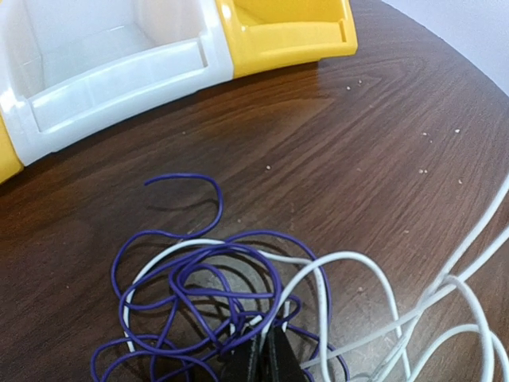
20 centimetres forward along the gripper axis — would that still leave it short of the white plastic bin at 87,64? Answer yes or no. Answer: No
30 centimetres forward along the gripper axis — would that still leave it short of the yellow plastic bin at 271,35? Answer yes or no. Answer: No
How much left-right adjustment before the fingers are lined up with the yellow plastic bin at 271,35? Answer in centimetres. Number only. Count right as positive. Answer: 0.4
How much do the fingers need to go left or right to get in line with the white plastic bin at 87,64? Answer in centimetres. Number only. Use signs: + is right. Answer: -14.4
